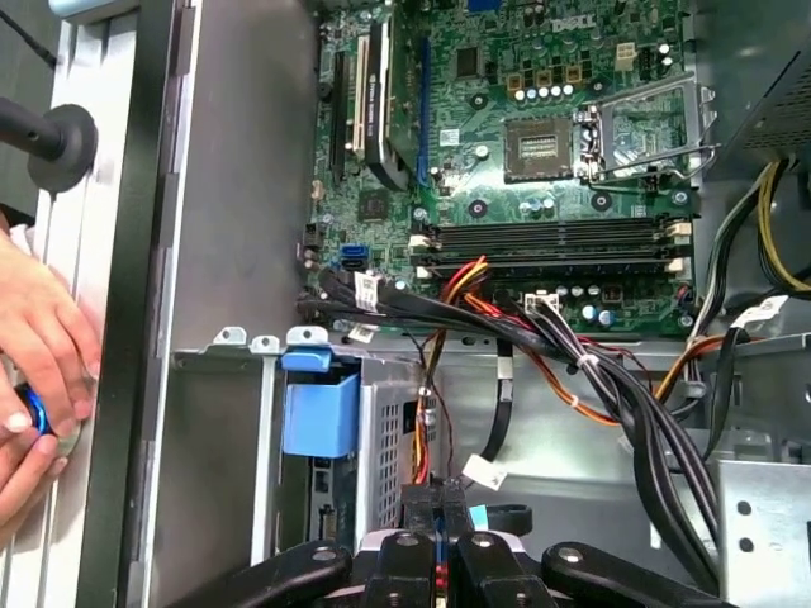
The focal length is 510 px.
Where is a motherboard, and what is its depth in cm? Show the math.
Location: (511, 132)
Edge pixels: (314, 168), (692, 168)
Span in the image = 692 - 314 = 378 px
Actual span: about 24.0 cm
Distance = focal length * actual span / span in the image = 510 * 24.0 / 378 = 32.4 cm
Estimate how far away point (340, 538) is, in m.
0.186
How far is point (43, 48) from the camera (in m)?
0.462
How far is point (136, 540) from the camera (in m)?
0.187
